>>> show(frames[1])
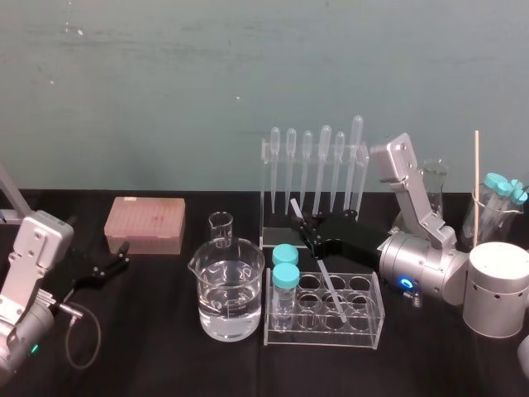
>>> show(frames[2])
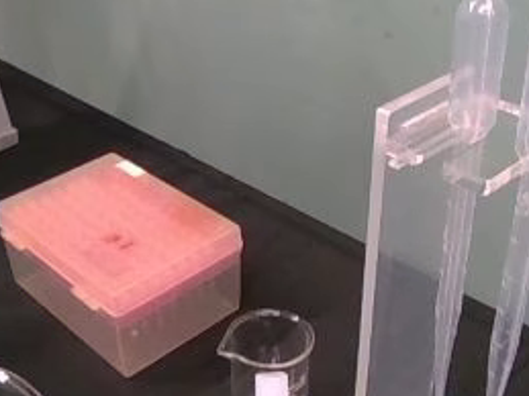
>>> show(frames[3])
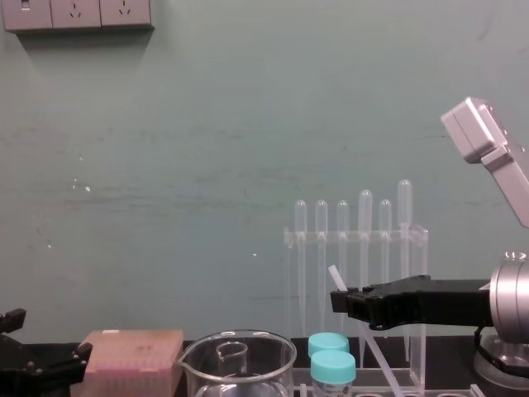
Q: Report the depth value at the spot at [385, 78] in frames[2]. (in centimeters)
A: 78.3 cm or so.
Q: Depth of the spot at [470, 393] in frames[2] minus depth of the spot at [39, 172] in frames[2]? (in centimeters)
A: Close to -18.5 cm.
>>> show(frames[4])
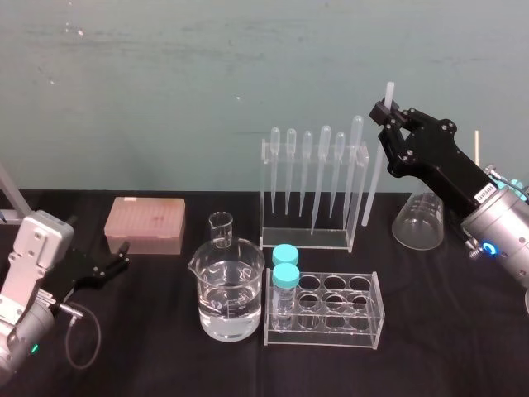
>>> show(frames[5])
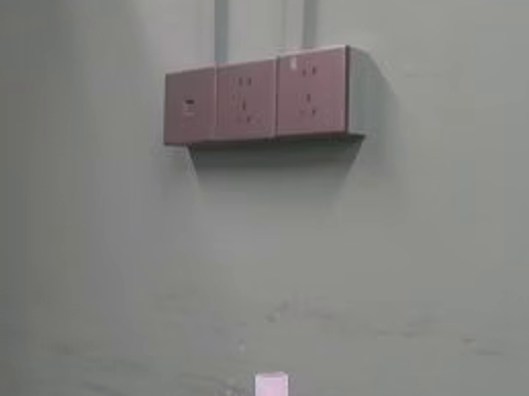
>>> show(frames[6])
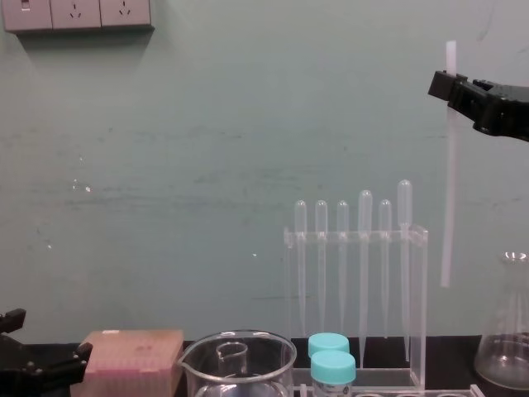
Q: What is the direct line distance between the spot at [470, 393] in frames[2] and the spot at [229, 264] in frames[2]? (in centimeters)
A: Roughly 13.4 cm.
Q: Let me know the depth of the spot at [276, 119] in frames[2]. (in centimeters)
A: About 92.7 cm from the camera.
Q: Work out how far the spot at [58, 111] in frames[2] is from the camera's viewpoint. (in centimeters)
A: 65.6 cm from the camera.
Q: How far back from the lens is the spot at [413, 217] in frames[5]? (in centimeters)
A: 77.1 cm.
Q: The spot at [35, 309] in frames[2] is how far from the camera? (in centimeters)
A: It's about 44.6 cm away.
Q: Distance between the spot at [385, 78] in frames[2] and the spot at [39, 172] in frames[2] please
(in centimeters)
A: Around 36.1 cm, point to point.
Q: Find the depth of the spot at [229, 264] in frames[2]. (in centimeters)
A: I'd estimate 41.9 cm.
